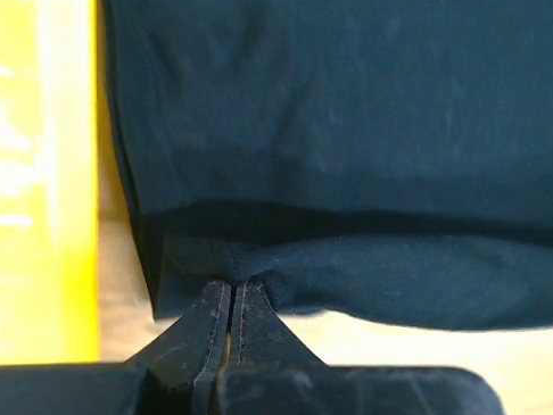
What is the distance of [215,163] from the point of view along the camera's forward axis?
0.587 ft

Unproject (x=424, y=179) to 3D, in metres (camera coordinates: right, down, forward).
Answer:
(0.069, -0.013, 0.212)

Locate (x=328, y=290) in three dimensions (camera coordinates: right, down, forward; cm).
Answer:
(2.5, 4.0, 21.3)

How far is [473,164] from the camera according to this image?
217mm

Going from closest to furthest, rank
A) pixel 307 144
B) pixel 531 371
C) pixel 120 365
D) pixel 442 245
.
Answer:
pixel 120 365 → pixel 307 144 → pixel 442 245 → pixel 531 371

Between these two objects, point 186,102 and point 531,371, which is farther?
point 531,371

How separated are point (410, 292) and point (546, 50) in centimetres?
12.6

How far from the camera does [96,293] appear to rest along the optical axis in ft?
0.570

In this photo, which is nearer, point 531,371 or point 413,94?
point 413,94

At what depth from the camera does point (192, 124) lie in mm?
171

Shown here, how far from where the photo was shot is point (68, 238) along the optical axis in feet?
0.525

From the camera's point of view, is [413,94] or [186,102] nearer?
[186,102]

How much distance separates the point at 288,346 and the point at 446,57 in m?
0.156

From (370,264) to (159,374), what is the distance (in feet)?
0.521

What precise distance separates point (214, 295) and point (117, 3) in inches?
3.94

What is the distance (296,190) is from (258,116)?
3.6 cm

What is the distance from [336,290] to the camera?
0.702 feet

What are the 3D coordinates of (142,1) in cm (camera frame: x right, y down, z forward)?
(-4.4, -6.8, 14.8)

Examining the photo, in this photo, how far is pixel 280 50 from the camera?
17.0 cm

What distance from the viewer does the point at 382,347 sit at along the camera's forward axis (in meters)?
0.248

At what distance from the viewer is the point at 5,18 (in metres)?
0.133

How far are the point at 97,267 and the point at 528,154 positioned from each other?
0.679 ft

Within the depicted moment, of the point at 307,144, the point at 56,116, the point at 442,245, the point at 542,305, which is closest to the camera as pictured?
the point at 56,116
